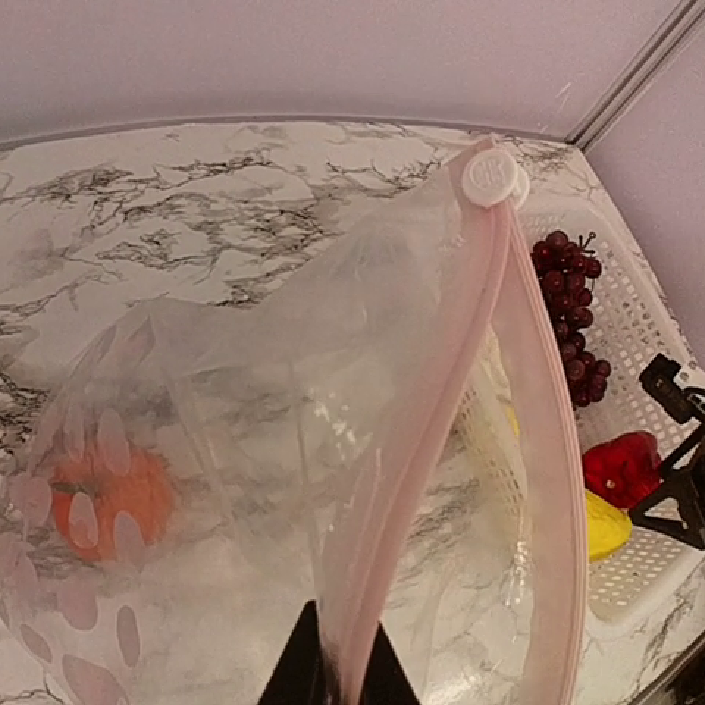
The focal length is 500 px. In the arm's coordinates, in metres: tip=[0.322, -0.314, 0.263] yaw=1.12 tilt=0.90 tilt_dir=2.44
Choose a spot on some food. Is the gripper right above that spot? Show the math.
Food: pixel (141, 492)
Where the gripper would land: (233, 588)
Offset right in the image ≈ -0.064 m
Offset up in the image ≈ 0.059 m
Image right, in the arm's axes = (cos(yaw), sin(yaw)) = (cos(1.12), sin(1.12)) = (0.436, 0.900)
Image up, in the arm's axes = (-sin(yaw), cos(yaw)) = (-0.900, 0.436)
Move = offset right · image right + offset up · image up = -0.064 · (0.436, 0.900) + 0.059 · (-0.900, 0.436) = (-0.081, -0.032) m
New position = tip + move = (0.322, -0.314) + (-0.081, -0.032) = (0.241, -0.346) m
Distance to move = √((-0.081)² + (-0.032)²) = 0.087 m
Lined up (within 0.02 m)? 0.087 ≥ 0.02, so no
